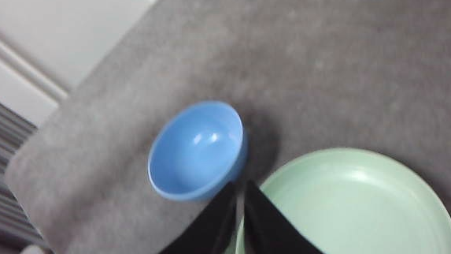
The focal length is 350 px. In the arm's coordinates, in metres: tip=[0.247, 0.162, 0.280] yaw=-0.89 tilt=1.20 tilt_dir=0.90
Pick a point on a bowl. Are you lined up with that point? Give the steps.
Bowl: pixel (199, 150)
Where the gripper would land, going straight down: below the image
Gap right in the image: about -0.182 m
Gap up in the image: about 0.233 m
Image right, in the arm's axes = (cos(yaw), sin(yaw)) = (cos(-0.89), sin(-0.89)) = (0.629, -0.777)
Image up, in the arm's axes = (-sin(yaw), cos(yaw)) = (0.777, 0.629)
Move = gap right * image right + gap up * image up = -0.182 * (0.629, -0.777) + 0.233 * (0.777, 0.629) = (0.067, 0.288) m
New position = tip + move = (0.247, 0.162) + (0.067, 0.288) = (0.314, 0.450) m
Length of the move = sqrt(0.067^2 + 0.288^2) = 0.296 m
Lined up (within 0.02 m)? 0.296 >= 0.02, so no
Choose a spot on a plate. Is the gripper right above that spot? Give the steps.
Plate: pixel (356, 203)
Where the gripper would land, going straight down: below the image
Gap right in the image: about 0.003 m
Gap up in the image: about 0.115 m
Image right, in the arm's axes = (cos(yaw), sin(yaw)) = (cos(-0.89), sin(-0.89)) = (0.629, -0.777)
Image up, in the arm's axes = (-sin(yaw), cos(yaw)) = (0.777, 0.629)
Move = gap right * image right + gap up * image up = 0.003 * (0.629, -0.777) + 0.115 * (0.777, 0.629) = (0.091, 0.070) m
New position = tip + move = (0.247, 0.162) + (0.091, 0.070) = (0.338, 0.232) m
Length of the move = sqrt(0.091^2 + 0.070^2) = 0.115 m
Lined up (within 0.02 m)? 0.115 >= 0.02, so no
